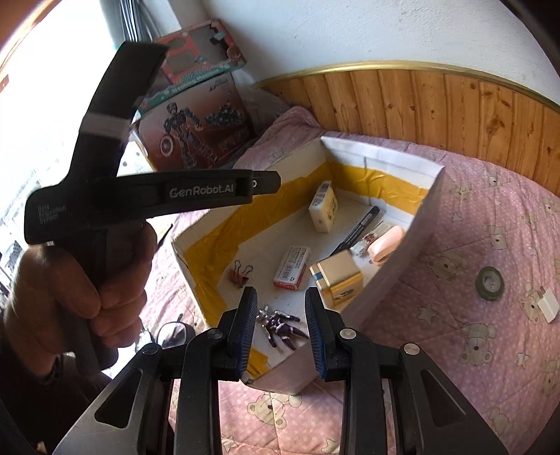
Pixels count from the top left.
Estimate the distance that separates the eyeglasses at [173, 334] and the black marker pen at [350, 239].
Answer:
32.0 cm
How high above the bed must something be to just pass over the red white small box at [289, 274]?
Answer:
1.6 cm
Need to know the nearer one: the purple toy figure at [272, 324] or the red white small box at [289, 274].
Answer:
the purple toy figure
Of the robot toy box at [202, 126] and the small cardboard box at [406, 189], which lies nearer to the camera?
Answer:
the small cardboard box
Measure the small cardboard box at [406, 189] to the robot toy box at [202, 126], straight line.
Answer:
70.0 cm
